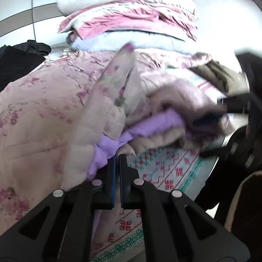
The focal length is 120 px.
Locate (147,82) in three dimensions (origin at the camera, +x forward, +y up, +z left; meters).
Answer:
(0.317, 0.130, -0.046)

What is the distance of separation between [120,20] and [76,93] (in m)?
0.485

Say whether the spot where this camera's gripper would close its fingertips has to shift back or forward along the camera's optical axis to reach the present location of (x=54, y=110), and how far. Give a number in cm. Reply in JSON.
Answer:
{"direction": "forward", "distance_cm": 7.8}

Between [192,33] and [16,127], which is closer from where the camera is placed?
[16,127]

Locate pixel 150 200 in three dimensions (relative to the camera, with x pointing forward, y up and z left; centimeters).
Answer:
(6.3, -4.0, -1.2)

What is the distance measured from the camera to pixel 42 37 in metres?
1.157

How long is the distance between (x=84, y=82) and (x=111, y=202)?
30.4cm

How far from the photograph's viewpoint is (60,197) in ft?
0.194

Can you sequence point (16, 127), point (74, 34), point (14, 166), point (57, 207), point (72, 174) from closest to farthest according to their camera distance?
point (57, 207) → point (72, 174) → point (14, 166) → point (16, 127) → point (74, 34)

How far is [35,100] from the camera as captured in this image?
0.217 metres

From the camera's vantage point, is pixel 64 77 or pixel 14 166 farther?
pixel 64 77

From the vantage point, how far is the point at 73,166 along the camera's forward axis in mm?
79

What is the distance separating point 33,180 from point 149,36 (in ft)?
2.434

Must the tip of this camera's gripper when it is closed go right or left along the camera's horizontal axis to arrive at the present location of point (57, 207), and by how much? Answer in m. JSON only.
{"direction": "left", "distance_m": 0.026}

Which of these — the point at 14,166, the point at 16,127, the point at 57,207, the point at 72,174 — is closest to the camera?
the point at 57,207

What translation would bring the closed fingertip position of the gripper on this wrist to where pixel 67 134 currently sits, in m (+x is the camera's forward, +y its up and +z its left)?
(0.050, 0.026, 0.086)

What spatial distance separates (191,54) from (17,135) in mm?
916

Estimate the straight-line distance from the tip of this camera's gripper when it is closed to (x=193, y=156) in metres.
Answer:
0.137

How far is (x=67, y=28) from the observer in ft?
1.324

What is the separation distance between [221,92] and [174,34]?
0.422m

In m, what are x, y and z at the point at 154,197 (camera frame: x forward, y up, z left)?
(0.065, -0.039, -0.015)

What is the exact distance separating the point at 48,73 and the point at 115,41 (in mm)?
383

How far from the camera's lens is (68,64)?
0.393m

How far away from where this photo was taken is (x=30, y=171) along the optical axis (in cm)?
12.5

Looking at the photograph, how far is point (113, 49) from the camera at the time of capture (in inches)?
21.21

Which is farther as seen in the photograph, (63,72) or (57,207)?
(63,72)

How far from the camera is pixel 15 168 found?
0.118m
